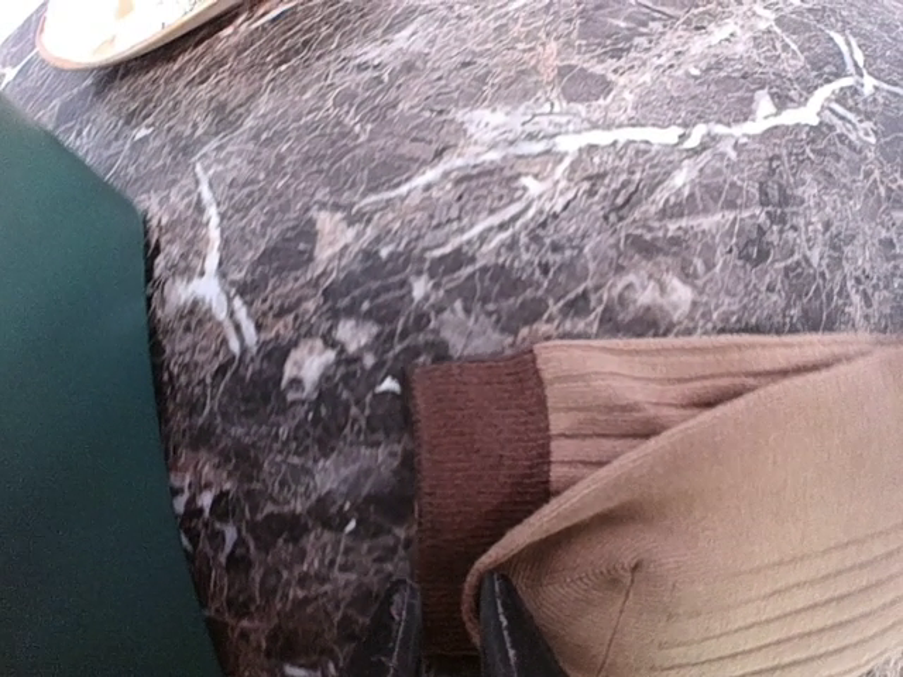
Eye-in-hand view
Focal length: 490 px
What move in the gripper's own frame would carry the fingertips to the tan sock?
0.063 m to the right, 0.002 m up, 0.005 m forward
